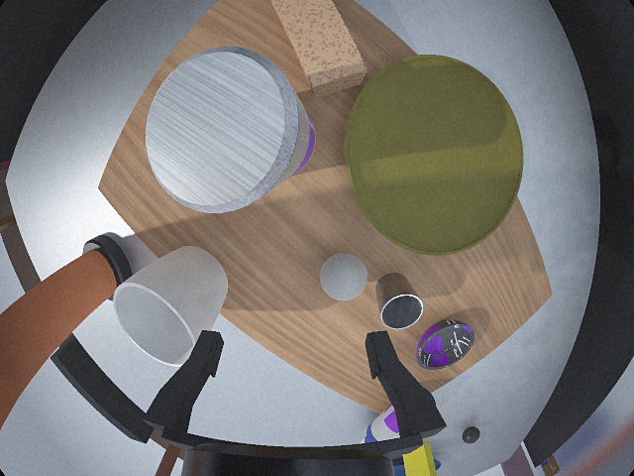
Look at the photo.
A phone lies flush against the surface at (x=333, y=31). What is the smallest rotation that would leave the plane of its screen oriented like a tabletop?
0°

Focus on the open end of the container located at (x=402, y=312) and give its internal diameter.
35 mm

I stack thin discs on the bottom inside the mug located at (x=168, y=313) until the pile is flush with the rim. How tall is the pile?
84 mm

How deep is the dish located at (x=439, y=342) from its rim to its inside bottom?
17 mm

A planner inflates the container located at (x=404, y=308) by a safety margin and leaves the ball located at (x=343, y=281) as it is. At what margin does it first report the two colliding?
17 mm

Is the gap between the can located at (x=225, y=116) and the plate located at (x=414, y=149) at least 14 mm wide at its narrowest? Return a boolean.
true

